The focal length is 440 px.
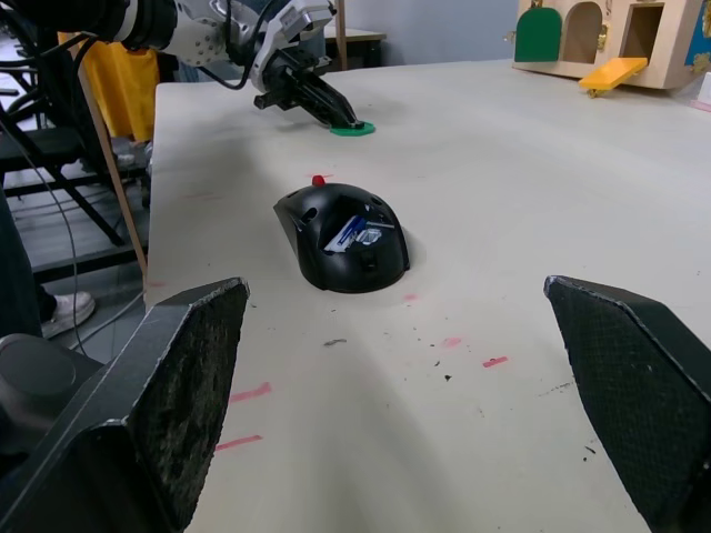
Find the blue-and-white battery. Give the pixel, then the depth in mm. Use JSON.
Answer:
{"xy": [352, 233], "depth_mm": 224}

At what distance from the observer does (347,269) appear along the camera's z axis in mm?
214

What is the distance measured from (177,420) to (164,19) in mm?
459

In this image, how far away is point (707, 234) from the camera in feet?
0.83

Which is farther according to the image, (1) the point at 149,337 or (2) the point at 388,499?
(2) the point at 388,499

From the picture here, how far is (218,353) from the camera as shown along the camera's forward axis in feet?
0.27

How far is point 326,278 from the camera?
217 mm

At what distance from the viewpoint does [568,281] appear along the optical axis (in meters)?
0.10

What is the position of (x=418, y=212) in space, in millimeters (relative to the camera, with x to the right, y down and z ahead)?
(43, -35, 291)

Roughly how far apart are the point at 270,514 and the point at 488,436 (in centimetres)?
7.3

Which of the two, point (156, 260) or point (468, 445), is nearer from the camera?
point (468, 445)

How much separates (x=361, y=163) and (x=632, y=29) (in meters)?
0.49

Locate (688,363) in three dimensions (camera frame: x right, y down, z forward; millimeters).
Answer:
(49, 14, 62)

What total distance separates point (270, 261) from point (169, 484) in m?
0.19

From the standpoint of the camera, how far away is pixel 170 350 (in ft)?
0.21

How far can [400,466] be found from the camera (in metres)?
0.14

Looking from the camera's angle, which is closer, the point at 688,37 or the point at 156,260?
the point at 156,260

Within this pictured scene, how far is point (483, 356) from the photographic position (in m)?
0.17
